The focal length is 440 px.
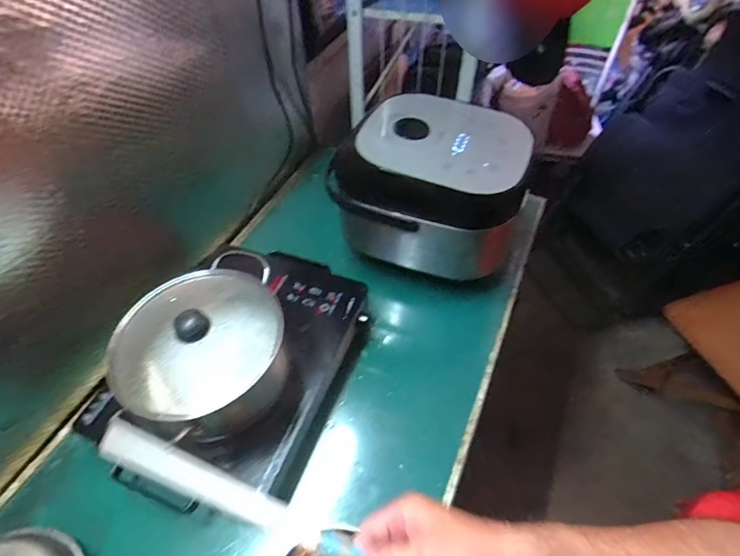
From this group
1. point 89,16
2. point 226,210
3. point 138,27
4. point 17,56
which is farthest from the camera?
point 226,210

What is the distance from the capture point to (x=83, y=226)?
68.5 centimetres

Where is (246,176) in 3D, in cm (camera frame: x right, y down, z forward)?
(-27.4, -22.4, 96.6)

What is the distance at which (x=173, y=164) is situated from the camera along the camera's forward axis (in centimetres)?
82.9

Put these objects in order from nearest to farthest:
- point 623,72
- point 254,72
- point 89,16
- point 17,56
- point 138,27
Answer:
point 17,56 < point 89,16 < point 138,27 < point 254,72 < point 623,72

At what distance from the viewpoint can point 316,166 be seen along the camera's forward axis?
3.529ft

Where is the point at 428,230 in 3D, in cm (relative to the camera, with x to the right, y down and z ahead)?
(9.7, -8.0, 72.7)

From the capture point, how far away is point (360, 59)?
1078 mm

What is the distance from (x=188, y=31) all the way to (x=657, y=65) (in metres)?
1.979

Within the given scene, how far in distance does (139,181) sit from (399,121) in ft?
1.537

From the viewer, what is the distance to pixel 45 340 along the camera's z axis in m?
0.720

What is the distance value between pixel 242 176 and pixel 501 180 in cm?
56.7

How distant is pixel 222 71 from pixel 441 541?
2.687 feet

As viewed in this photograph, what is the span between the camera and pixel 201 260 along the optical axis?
964 mm

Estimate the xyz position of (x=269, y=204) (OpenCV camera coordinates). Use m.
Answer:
(-0.243, -0.179, 1.056)

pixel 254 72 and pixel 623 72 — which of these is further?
pixel 623 72

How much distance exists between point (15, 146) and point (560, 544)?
2.347ft

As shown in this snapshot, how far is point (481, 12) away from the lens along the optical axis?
3.610 feet

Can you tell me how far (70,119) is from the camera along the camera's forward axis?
57.8 cm

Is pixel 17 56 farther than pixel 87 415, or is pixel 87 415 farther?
pixel 87 415

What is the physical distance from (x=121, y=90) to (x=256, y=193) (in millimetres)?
394

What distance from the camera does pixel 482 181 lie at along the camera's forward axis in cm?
67.6

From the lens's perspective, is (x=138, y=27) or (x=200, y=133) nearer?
(x=138, y=27)
